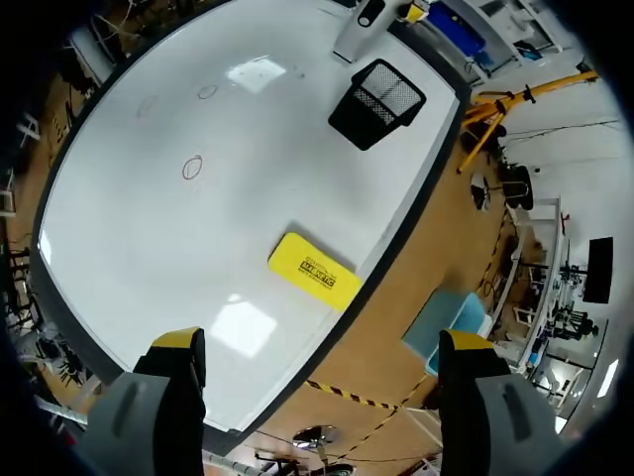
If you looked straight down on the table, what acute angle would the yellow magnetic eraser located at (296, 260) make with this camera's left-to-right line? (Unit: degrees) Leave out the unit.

35

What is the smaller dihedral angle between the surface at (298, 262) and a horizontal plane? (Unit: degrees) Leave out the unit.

3

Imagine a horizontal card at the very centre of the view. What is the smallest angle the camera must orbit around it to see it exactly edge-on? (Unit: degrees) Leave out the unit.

76

